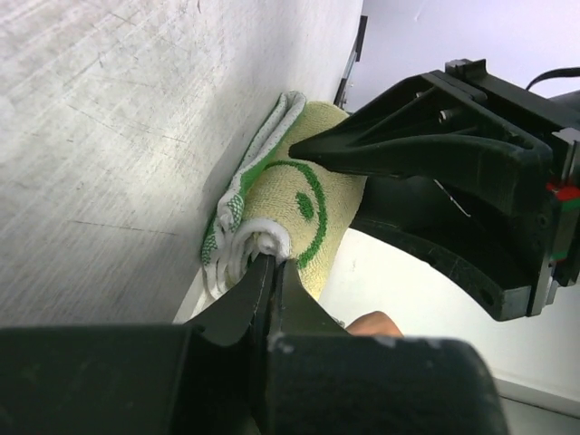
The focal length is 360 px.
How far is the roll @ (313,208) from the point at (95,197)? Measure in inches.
Approx. 3.8 inches

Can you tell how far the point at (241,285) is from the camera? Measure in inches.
Approx. 4.1 inches

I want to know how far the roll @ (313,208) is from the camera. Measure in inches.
Approx. 6.1 inches

